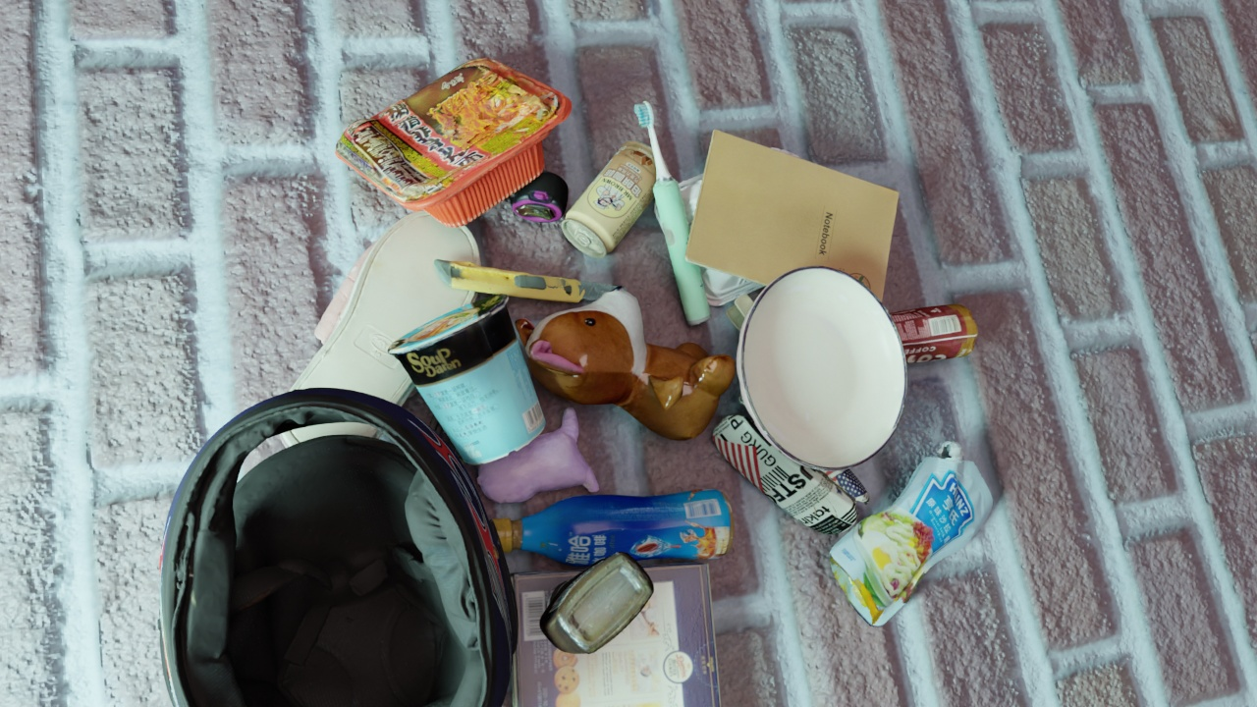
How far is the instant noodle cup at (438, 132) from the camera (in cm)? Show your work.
Edges: (379, 190), (560, 92)
True span parallel to the image plane ≈ 19.3 cm
Apparent span = √((560 − 379)² + (190 − 92)²) = 206 px
Focal length ≈ 900 px
Distance = focal length × true span / apparent span = 900 × 19.3 / 206 = 84.3 cm
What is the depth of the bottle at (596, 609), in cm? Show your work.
Edges: (550, 642), (642, 565)
True span parallel to the image plane ≈ 9.2 cm
Apparent span = √((642 − 550)² + (642 − 565)²) = 120 px
Distance = focal length × true span / apparent span = 900 × 9.2 / 120 = 69.0 cm
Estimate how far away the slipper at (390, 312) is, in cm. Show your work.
Edges: (435, 218), (289, 446)
True span parallel to the image plane ≈ 24.6 cm
Apparent span = √((435 − 289)² + (446 − 218)²) = 271 px
Distance = focal length × true span / apparent span = 900 × 24.6 / 271 = 81.7 cm
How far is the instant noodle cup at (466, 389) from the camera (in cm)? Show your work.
Edges: (442, 314), (518, 450)
True span parallel to the image plane ≈ 13.2 cm
Apparent span = √((518 − 442)² + (450 − 314)²) = 156 px
Distance = focal length × true span / apparent span = 900 × 13.2 / 156 = 76.2 cm
